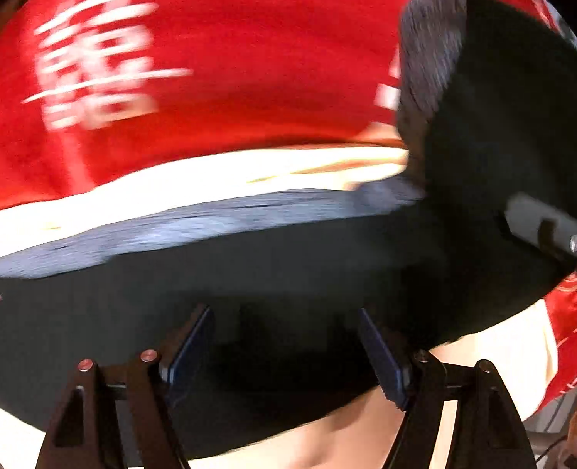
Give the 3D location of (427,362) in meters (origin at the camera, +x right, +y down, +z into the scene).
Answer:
(0.050, 0.045, 0.065)

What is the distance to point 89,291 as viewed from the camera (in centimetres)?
13.2

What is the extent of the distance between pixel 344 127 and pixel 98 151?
250 millimetres

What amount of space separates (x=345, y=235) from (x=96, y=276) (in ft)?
0.62

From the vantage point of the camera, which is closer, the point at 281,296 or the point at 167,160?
the point at 281,296

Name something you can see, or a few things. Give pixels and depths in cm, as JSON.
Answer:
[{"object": "black pants", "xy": [245, 274], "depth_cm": 14.4}]

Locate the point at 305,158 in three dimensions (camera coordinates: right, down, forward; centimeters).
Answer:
(1.7, -7.7, 23.5)

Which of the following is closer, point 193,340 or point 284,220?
point 193,340

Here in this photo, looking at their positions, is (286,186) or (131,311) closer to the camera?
(131,311)

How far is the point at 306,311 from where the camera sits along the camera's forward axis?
0.14 meters

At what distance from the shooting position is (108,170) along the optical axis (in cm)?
19.7

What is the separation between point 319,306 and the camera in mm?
136

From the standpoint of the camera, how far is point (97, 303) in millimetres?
128

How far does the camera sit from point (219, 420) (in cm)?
10.2

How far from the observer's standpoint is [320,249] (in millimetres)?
153

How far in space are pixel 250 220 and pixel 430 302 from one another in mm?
136

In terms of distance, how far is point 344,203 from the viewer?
0.559 ft

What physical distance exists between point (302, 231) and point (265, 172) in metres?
0.09
